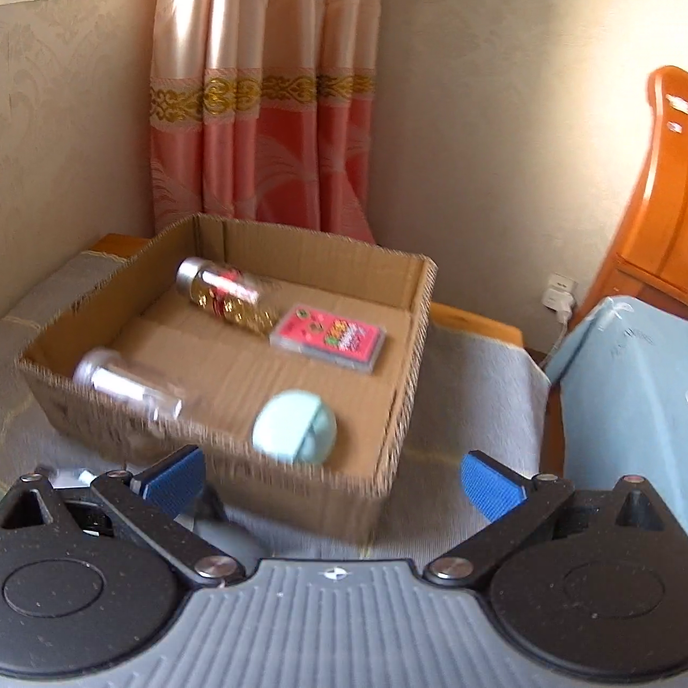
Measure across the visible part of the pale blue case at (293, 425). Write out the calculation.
Actual size ≈ 5.3 cm
Opposite edges: (258, 414), (335, 440)
Size in the image = √((335 − 258)² + (440 − 414)²) = 81 px
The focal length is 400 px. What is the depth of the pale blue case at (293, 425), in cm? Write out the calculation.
Distance from the camera = focal length × actual size ÷ size in the image = 400 × 5.3 ÷ 81 = 26.2 cm
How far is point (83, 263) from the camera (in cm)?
41.8
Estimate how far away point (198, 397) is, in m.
0.284
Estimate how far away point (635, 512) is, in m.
0.069
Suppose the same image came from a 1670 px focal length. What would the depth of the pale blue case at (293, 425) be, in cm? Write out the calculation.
Distance from the camera = focal length × actual size ÷ size in the image = 1670 × 5.3 ÷ 81 = 109.3 cm
